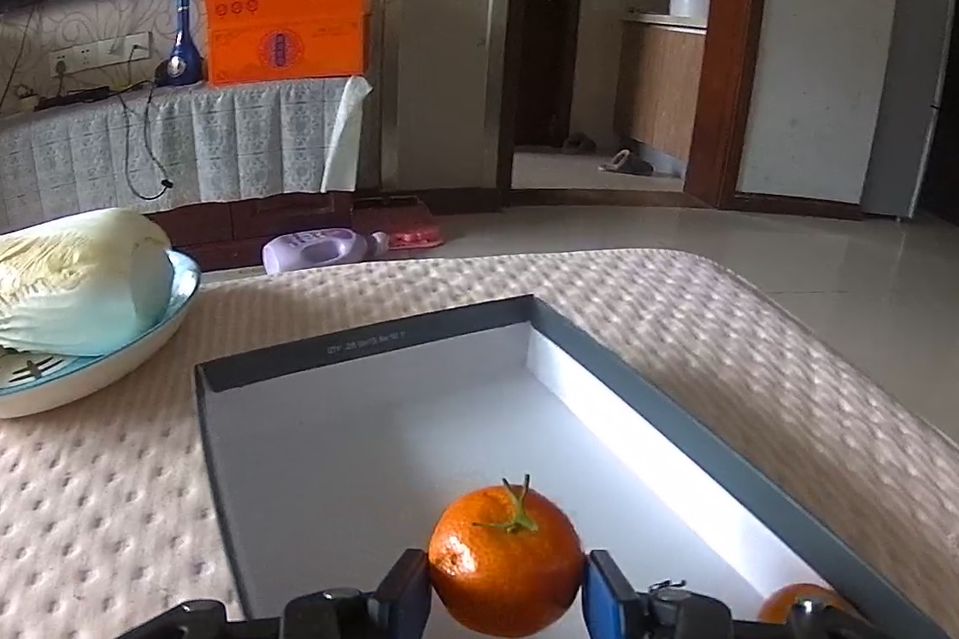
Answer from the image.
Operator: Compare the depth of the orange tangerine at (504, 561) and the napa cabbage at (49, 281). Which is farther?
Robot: the napa cabbage
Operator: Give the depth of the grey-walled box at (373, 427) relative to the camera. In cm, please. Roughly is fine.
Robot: 29 cm
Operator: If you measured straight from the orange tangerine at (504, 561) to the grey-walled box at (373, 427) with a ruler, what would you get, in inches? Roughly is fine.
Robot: 7 in
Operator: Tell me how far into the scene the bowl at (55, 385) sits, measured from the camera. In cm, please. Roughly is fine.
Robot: 26 cm
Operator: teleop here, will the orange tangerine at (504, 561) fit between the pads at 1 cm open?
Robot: nope
